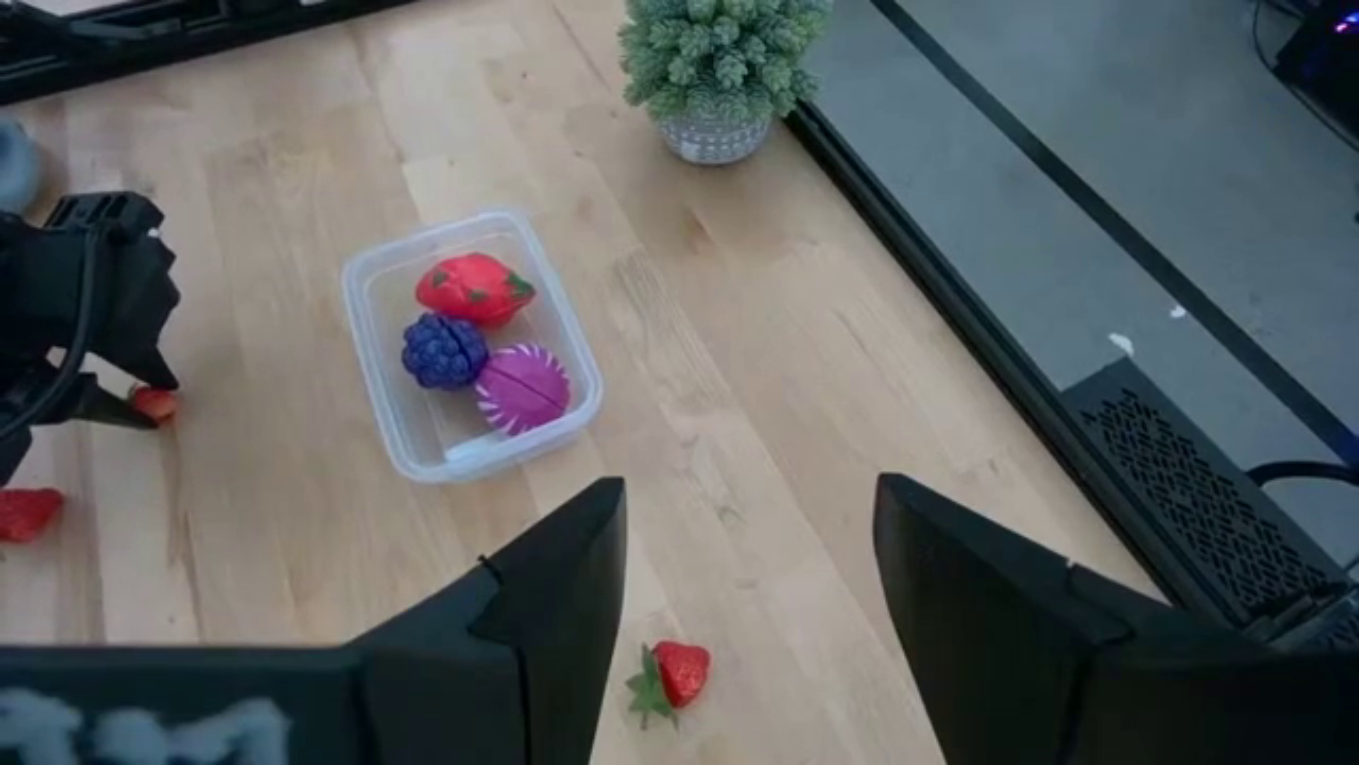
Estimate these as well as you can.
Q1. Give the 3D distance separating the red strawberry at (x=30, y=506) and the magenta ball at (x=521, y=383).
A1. 28.7 centimetres

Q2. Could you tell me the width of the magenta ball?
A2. 5.2 centimetres

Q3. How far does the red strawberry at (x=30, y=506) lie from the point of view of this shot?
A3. 38.7 centimetres

